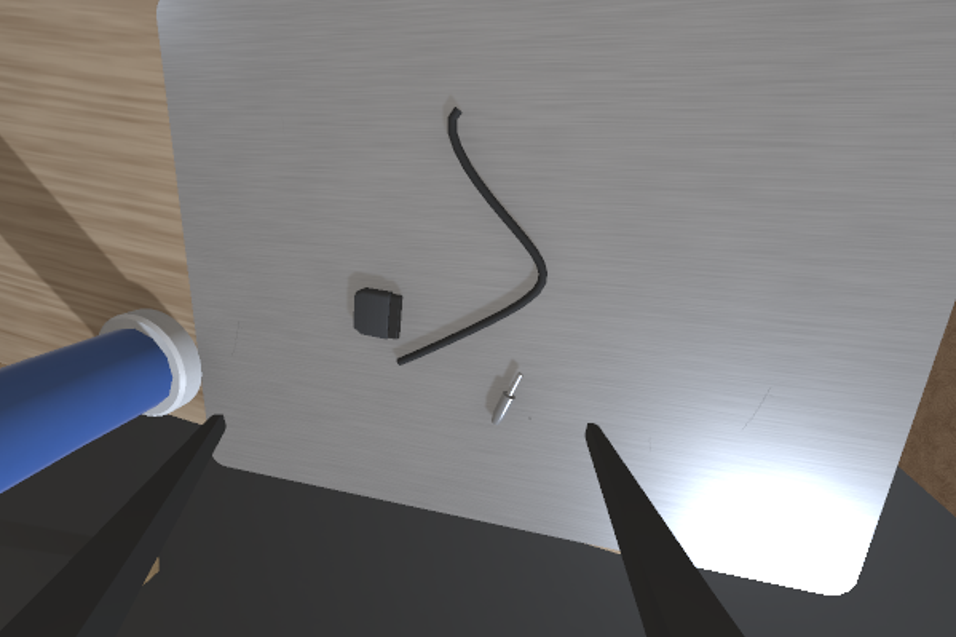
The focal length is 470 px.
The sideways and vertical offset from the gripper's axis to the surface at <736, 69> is 16 centimetres right and 8 centimetres up.
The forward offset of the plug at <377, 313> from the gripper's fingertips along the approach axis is 18 centimetres.
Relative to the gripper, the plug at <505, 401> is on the right.
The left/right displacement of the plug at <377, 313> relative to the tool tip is 4 centimetres left.
